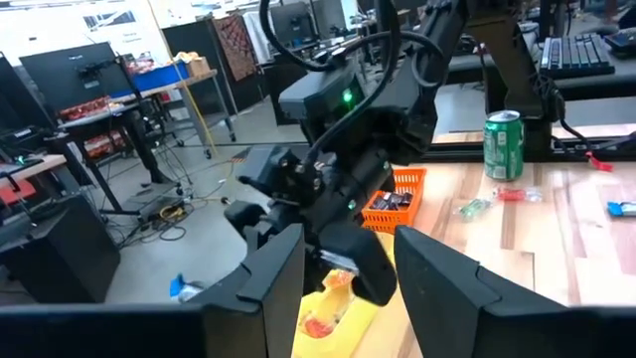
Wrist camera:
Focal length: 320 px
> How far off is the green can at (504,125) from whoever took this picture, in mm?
559 millimeters.
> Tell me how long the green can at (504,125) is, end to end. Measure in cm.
12.8 centimeters.
